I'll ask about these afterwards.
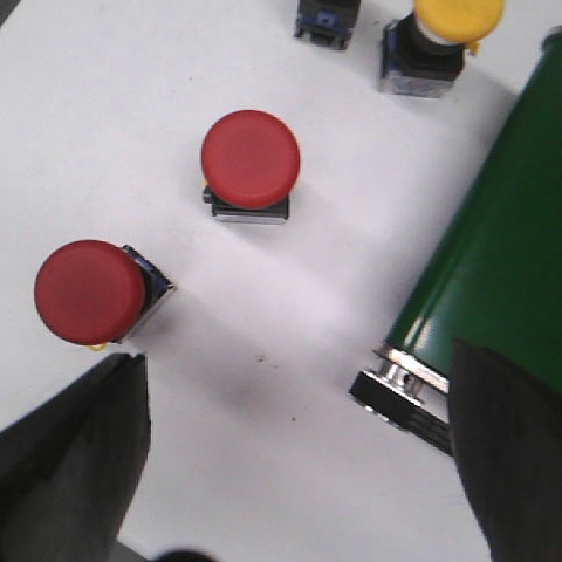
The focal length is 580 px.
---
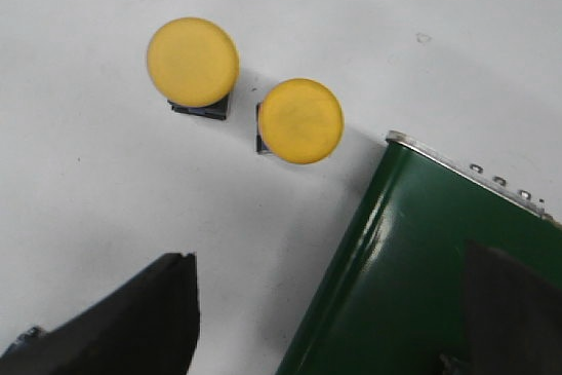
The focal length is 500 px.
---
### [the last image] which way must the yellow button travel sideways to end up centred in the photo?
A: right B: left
A: right

